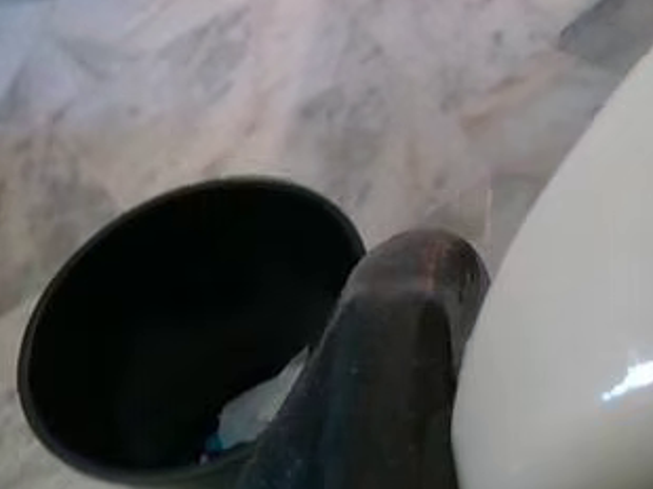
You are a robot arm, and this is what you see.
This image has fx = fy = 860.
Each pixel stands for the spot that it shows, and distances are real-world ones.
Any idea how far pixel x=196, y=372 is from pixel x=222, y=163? 38.7 centimeters or so.
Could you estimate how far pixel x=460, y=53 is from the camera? About 118.3 centimeters.
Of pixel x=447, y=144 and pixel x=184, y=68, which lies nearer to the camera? I'd say pixel x=447, y=144.
